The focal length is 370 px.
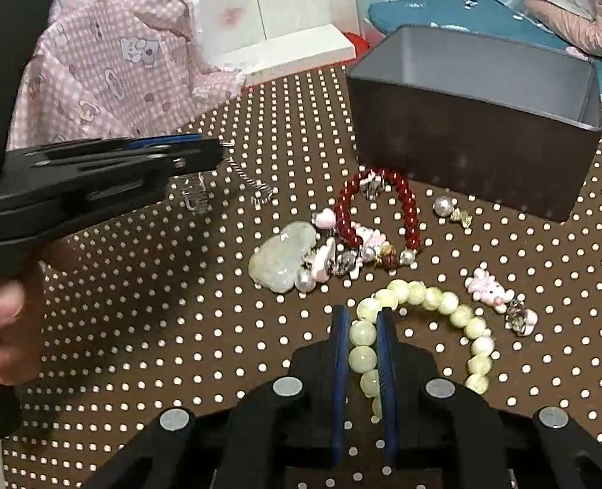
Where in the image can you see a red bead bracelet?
(409, 202)

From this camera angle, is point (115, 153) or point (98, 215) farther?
point (115, 153)

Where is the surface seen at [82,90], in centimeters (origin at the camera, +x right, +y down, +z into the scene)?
(-44.9, -29.2, 59.0)

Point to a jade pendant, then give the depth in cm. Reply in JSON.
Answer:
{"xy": [283, 255], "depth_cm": 19.7}

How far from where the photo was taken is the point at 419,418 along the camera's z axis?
7.2 centimetres

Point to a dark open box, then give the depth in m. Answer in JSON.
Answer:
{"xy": [474, 136], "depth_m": 0.170}

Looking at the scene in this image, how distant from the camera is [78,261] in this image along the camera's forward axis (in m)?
0.250

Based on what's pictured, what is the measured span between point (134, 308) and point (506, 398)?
20.8cm

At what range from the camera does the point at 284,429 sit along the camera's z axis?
0.237ft

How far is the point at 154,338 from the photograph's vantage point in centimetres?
19.4

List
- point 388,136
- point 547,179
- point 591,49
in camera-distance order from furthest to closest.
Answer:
point 591,49 → point 388,136 → point 547,179

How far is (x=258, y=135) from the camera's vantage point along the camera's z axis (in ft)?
0.954

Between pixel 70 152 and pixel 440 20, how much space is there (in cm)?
125.1

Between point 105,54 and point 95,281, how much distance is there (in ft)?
2.488

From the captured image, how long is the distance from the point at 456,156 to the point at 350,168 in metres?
0.075

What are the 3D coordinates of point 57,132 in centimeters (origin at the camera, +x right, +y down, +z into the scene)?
(-53.7, -22.6, 63.8)

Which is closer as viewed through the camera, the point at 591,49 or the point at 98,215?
the point at 98,215

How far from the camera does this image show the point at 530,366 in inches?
5.33

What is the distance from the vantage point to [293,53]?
1.117 metres

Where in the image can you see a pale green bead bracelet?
[432, 303]

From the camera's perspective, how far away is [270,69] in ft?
3.572
